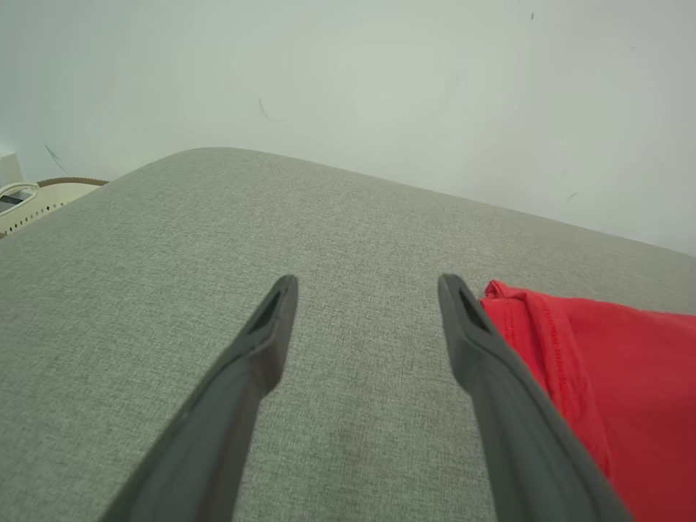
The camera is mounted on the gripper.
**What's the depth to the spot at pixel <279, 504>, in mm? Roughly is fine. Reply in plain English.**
That's 155 millimetres.

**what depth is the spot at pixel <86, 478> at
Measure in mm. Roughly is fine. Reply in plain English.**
It's 151 millimetres away.

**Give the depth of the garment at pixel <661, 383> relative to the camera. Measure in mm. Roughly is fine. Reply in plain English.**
The garment at pixel <661, 383> sits about 194 millimetres away.

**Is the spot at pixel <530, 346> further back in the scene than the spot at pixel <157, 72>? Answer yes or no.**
No

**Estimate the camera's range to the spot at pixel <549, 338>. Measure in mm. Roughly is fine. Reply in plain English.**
Around 201 millimetres.

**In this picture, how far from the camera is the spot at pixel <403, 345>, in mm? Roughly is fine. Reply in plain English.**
The depth is 219 millimetres.

